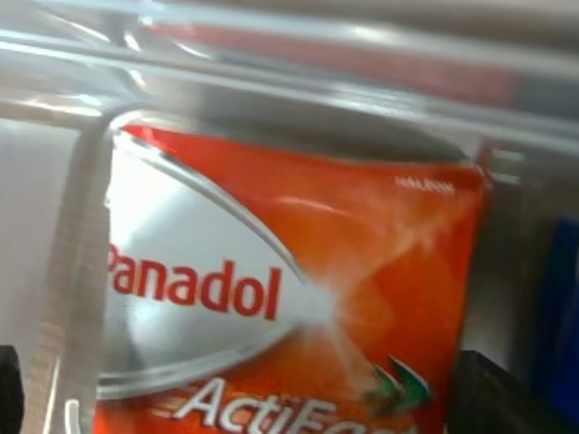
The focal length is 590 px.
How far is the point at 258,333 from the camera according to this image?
0.324 feet

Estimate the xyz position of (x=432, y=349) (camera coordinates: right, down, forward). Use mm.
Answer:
(23, 21, 98)

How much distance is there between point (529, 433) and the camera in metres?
0.074

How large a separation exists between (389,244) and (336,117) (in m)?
0.047

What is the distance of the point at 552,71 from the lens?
0.409 feet

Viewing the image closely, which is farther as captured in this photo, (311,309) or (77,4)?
(77,4)

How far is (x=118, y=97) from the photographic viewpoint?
0.150 metres

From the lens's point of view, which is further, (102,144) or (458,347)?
(102,144)

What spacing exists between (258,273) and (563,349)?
0.053 metres

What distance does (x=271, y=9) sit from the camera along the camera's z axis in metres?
0.139

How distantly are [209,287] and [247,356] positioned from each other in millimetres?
13

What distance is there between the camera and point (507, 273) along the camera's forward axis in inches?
5.08

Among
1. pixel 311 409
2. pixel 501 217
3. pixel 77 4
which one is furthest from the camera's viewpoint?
pixel 77 4

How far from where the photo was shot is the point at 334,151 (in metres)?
0.137

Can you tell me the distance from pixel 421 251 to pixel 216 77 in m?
0.072

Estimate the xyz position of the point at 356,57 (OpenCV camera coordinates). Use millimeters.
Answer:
(15, -37, 134)

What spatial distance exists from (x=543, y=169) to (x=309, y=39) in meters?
0.058

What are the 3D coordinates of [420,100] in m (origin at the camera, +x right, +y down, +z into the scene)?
(0.028, -0.026, 0.131)

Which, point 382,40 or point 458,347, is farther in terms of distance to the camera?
point 382,40

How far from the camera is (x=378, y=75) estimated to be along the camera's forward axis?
0.133m

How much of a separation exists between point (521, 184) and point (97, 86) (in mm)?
106

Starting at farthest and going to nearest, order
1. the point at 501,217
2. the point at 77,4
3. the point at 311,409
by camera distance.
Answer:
the point at 77,4 > the point at 501,217 > the point at 311,409

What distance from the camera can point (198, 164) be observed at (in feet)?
0.335
